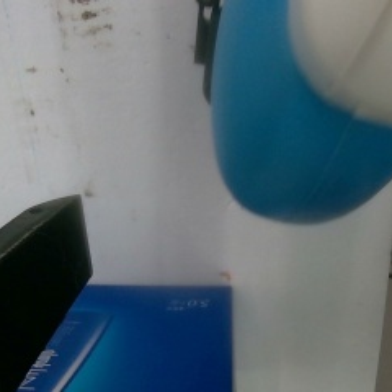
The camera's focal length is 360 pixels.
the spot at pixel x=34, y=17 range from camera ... 10.5 in.
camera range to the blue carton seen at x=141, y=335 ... 10.0 in.
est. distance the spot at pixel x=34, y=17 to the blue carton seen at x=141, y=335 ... 9.5 in.
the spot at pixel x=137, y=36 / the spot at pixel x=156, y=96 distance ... 1.7 in.
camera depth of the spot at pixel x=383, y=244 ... 11.4 in.
